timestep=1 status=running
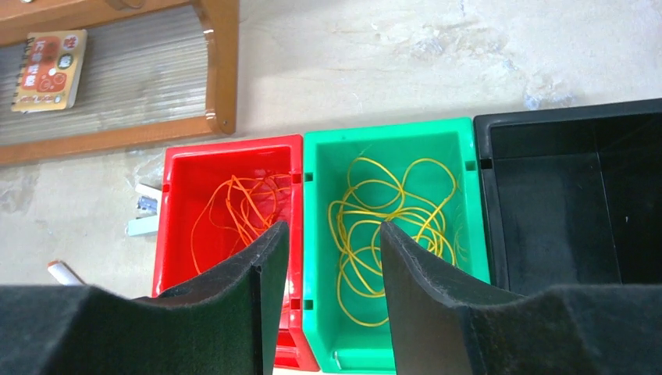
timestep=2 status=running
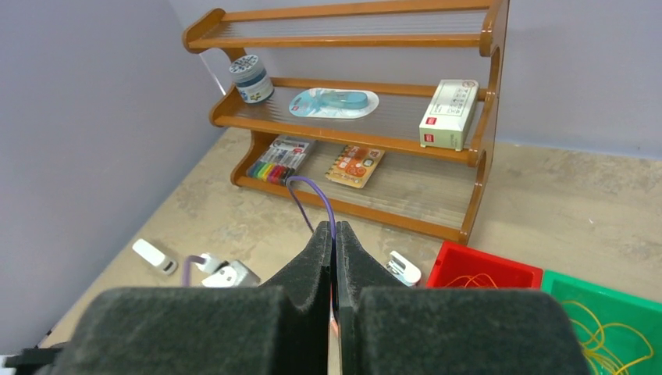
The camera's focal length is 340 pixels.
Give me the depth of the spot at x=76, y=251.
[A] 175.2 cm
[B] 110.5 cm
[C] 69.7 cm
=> C
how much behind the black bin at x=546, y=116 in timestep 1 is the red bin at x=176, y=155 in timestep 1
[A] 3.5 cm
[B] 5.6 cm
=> B
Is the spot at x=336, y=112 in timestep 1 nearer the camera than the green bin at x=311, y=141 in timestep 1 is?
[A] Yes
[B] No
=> B
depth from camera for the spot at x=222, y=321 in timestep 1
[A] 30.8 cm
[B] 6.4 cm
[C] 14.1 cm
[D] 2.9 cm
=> B
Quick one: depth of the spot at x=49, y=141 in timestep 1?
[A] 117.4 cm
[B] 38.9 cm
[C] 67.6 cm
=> B
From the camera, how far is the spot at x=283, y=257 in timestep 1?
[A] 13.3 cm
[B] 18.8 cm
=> A
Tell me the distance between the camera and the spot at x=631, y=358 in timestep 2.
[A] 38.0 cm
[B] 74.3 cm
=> A
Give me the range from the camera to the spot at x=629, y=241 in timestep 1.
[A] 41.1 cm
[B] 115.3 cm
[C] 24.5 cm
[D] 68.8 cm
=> C
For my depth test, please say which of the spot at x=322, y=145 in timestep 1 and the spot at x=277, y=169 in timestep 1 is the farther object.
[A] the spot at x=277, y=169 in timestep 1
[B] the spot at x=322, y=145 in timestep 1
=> A
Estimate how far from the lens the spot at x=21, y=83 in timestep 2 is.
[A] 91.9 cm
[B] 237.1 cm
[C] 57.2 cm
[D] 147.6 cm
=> C
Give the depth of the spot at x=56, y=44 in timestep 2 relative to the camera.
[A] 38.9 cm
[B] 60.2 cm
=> B
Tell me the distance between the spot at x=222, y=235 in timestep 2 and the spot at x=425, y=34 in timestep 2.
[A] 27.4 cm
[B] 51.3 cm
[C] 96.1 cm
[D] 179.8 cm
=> B
